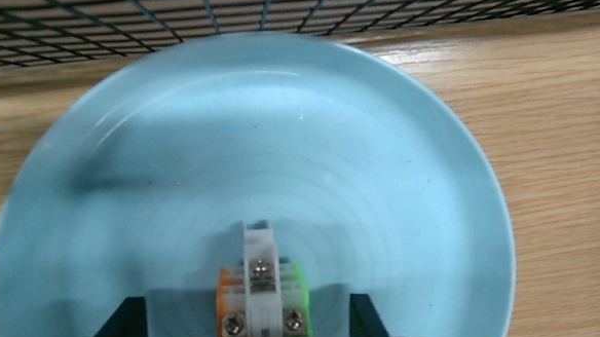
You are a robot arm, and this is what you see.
Give the distance from the end effector fingertips to the light-blue plate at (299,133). Measure in cm.
=> Roughly 7.6 cm
